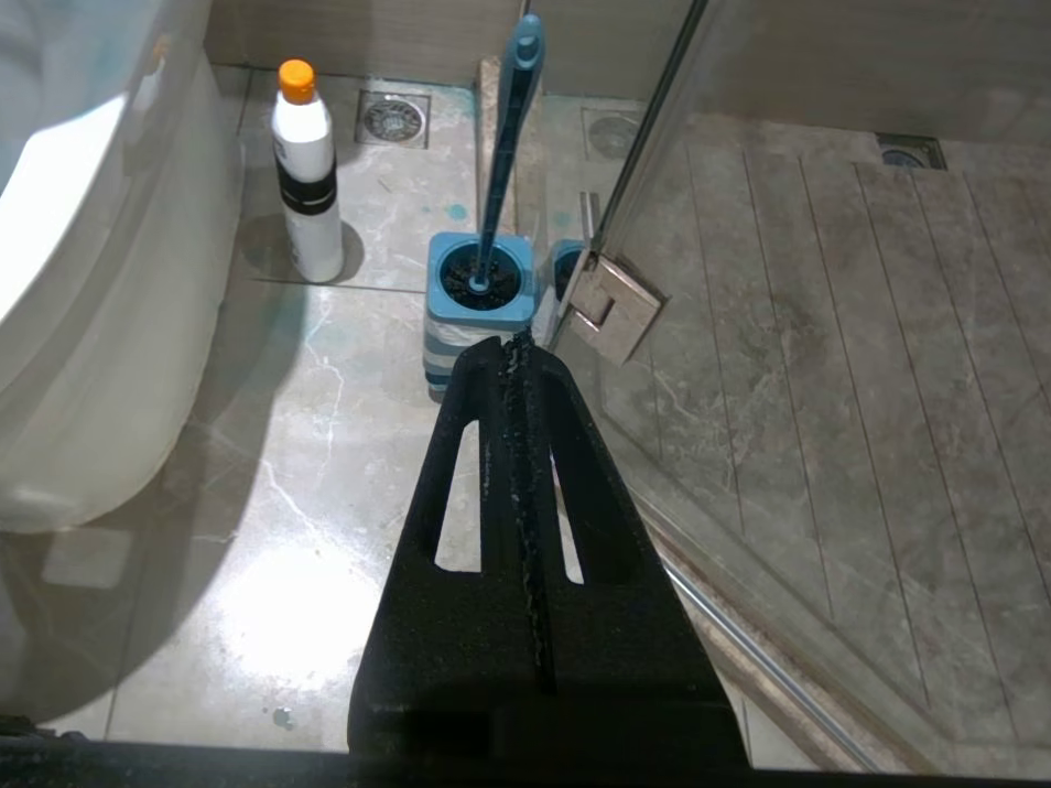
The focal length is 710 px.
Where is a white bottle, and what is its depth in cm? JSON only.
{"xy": [307, 183], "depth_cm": 65.1}
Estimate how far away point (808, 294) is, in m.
0.37
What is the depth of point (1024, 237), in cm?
32.2
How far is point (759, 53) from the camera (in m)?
0.31
